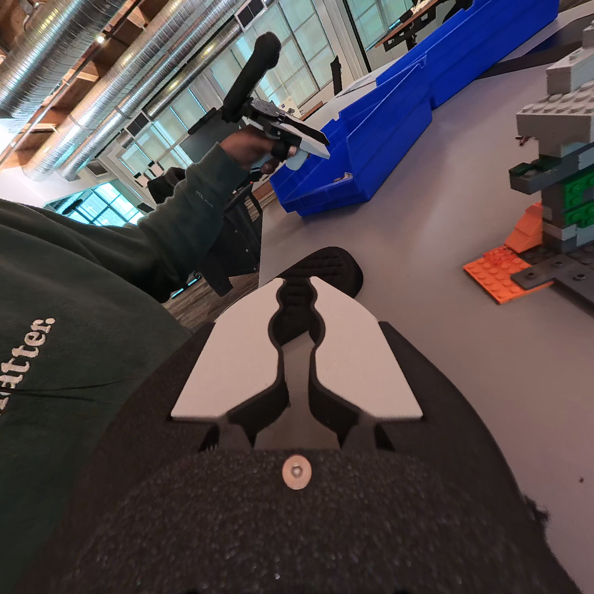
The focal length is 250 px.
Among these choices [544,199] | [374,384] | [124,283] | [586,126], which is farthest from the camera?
[124,283]

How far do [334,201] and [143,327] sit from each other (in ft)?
1.164

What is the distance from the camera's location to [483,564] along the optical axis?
39 mm

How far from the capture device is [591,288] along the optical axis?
0.475 ft

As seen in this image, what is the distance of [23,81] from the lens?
264.5 cm

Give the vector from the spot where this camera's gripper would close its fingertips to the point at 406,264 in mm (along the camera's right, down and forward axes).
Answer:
(113, -25, 114)

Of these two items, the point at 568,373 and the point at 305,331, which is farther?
the point at 305,331

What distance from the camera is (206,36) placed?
14.778ft

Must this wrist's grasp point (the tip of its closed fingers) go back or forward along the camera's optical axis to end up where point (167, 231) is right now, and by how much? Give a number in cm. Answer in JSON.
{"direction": "forward", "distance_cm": 29.9}

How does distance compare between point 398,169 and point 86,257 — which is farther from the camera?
point 398,169

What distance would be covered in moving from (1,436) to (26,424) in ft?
0.038

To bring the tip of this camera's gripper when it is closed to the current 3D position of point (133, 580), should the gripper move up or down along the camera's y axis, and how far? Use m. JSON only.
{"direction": "down", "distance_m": 0.051}

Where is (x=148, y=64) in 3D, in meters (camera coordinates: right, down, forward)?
(-2.537, -3.982, 4.263)

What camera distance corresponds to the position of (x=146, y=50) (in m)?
4.076

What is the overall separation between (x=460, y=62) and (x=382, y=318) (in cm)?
60.5

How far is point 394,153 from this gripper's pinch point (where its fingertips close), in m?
0.411

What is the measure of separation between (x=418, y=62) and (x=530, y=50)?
21.6 cm

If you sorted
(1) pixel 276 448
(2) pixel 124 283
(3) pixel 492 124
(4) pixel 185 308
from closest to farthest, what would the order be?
(1) pixel 276 448 < (2) pixel 124 283 < (3) pixel 492 124 < (4) pixel 185 308

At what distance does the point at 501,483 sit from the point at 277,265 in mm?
416

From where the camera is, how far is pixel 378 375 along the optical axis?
0.242ft

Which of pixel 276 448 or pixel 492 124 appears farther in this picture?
pixel 492 124

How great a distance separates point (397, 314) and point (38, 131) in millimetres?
6686

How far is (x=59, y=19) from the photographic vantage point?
95.40 inches

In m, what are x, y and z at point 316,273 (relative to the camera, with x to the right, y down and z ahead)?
(0.024, -0.029, 0.309)

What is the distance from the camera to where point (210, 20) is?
14.061ft

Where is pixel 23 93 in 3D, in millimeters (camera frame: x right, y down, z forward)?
(-3028, -2251, 2757)

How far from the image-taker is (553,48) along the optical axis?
16.15 inches
